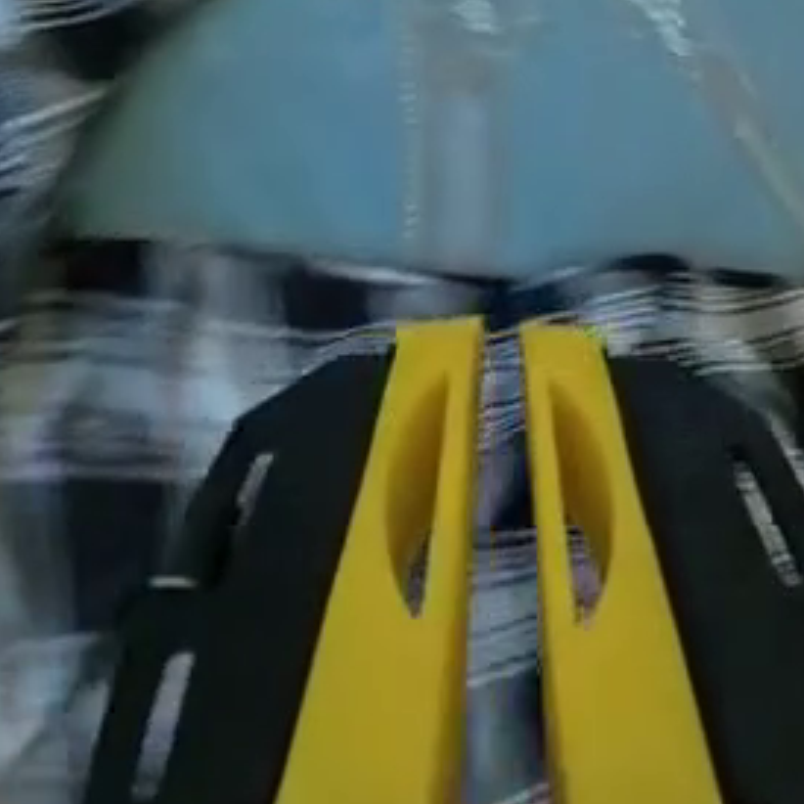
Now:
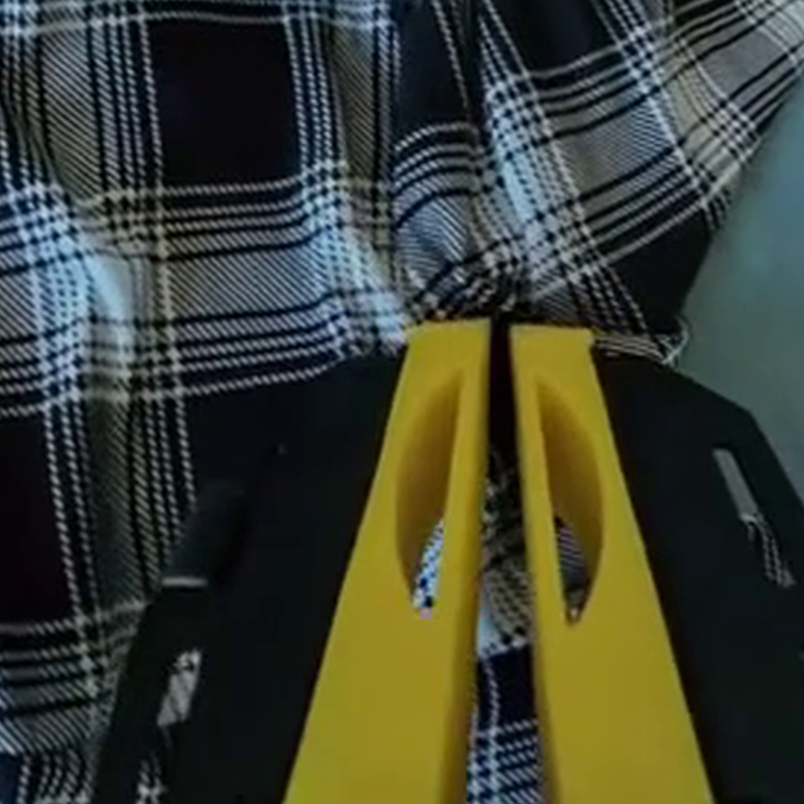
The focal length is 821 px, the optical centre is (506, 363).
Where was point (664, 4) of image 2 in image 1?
out of view
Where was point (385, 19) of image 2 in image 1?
out of view
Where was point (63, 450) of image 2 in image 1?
out of view
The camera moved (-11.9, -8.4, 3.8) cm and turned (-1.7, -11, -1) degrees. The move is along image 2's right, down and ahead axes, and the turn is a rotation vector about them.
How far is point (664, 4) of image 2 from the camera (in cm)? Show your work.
In image 1: out of view, so can't triangulate
Depth by eye ≈ 21.8 cm
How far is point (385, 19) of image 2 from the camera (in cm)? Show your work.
In image 1: out of view, so can't triangulate
Depth by eye ≈ 19.4 cm
